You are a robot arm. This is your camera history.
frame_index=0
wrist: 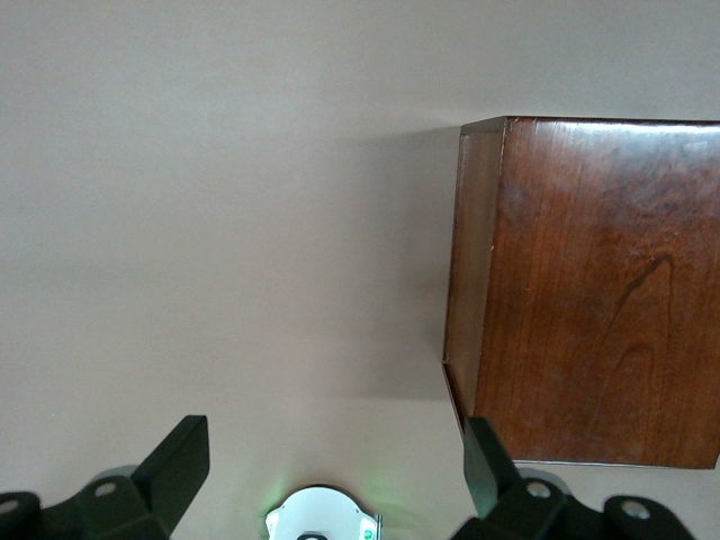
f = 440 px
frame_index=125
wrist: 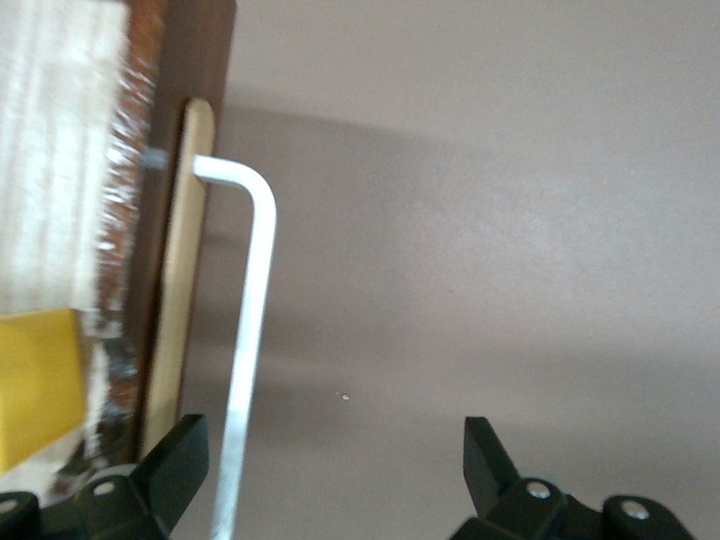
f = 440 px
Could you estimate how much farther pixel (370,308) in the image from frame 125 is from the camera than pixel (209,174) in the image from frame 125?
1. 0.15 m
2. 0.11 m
1.

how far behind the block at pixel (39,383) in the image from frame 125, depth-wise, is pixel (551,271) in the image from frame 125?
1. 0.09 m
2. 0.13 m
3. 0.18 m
3.

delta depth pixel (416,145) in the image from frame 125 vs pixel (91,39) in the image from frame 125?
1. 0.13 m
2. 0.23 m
1.

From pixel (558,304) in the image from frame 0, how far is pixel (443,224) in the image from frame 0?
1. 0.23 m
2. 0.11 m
1.

